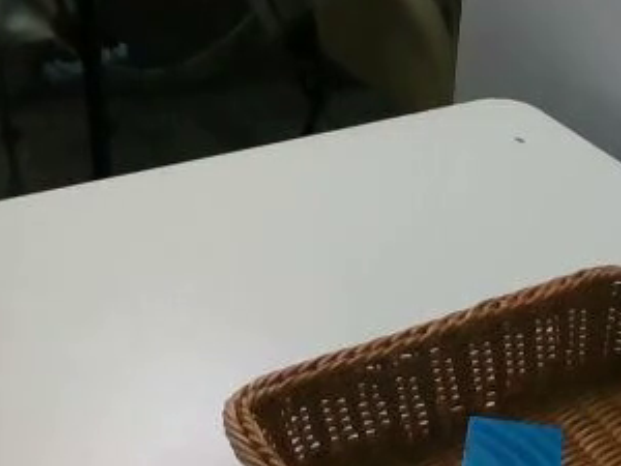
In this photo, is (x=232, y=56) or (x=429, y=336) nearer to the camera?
(x=429, y=336)

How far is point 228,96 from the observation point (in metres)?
3.02

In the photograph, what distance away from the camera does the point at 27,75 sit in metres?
2.91

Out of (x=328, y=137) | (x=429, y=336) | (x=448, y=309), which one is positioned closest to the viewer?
(x=429, y=336)

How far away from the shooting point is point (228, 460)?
70.9 cm

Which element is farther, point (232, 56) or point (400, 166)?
point (232, 56)

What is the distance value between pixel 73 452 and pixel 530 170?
1.592ft

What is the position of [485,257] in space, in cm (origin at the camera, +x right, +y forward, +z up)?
(12.7, 91.4, -1.8)

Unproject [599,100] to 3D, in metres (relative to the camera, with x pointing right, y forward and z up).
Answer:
(0.269, 1.176, 0.124)

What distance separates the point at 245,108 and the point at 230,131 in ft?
0.42

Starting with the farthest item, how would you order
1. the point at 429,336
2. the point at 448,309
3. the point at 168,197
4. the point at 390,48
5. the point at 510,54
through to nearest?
the point at 390,48 → the point at 510,54 → the point at 168,197 → the point at 448,309 → the point at 429,336

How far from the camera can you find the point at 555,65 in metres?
1.22

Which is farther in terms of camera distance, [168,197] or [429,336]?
[168,197]

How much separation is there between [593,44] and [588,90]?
0.04 meters

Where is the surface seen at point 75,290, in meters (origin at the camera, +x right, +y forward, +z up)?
(-0.154, 0.851, -0.039)

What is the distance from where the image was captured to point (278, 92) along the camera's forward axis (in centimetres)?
305.2

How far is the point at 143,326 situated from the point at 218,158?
0.790ft

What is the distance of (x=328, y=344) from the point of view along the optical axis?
2.663 ft

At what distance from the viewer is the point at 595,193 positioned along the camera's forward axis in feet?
3.31

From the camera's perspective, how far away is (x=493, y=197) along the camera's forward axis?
993mm

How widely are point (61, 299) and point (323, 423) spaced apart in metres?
0.24

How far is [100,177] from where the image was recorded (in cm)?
155.1

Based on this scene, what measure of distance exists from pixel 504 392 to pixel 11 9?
2231mm
